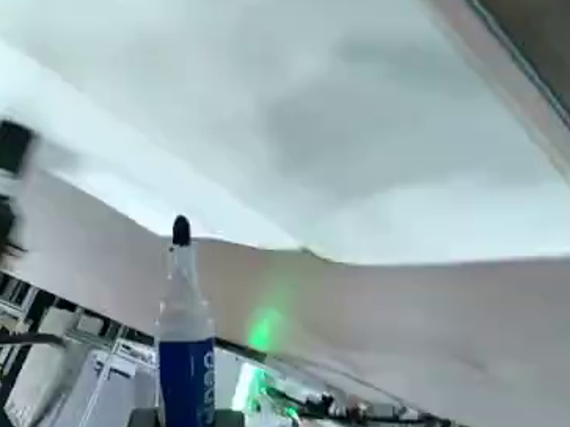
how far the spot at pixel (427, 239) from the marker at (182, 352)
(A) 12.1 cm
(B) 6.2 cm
A
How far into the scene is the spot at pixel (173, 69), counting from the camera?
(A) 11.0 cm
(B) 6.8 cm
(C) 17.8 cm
C
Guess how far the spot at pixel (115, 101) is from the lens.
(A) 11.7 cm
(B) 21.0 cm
B
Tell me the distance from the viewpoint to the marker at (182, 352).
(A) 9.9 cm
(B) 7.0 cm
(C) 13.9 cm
C
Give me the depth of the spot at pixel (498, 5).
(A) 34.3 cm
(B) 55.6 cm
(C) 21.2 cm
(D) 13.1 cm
D
